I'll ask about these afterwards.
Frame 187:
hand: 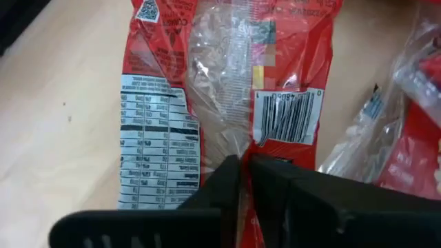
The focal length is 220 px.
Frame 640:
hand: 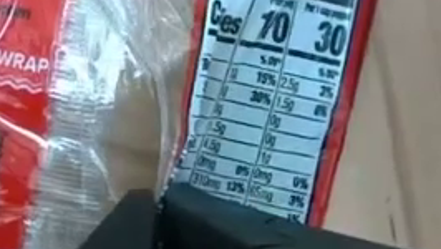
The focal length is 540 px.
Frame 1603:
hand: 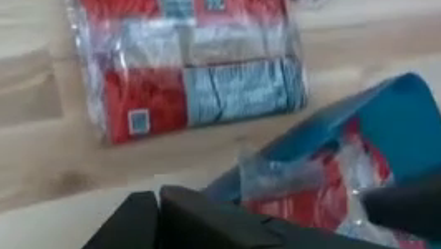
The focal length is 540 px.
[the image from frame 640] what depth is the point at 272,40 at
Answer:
4 inches
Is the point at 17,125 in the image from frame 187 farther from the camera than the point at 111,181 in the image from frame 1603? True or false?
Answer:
false
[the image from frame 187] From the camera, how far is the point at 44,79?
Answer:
4 inches
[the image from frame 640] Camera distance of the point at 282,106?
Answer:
4 inches
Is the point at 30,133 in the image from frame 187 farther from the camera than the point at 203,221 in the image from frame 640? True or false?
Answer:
true
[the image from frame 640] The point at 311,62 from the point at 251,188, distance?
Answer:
1 inch
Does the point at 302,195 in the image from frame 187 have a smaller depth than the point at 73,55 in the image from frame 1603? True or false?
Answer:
true
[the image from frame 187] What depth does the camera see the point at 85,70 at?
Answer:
4 inches
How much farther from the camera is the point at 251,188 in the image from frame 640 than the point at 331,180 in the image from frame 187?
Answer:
2 inches
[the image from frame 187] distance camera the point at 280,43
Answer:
4 inches
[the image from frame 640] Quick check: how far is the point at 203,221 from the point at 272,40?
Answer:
2 inches
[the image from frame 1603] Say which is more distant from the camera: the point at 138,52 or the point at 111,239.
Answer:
the point at 138,52
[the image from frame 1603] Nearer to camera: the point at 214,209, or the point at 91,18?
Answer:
the point at 214,209
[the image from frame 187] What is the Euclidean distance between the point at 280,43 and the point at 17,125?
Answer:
5 inches
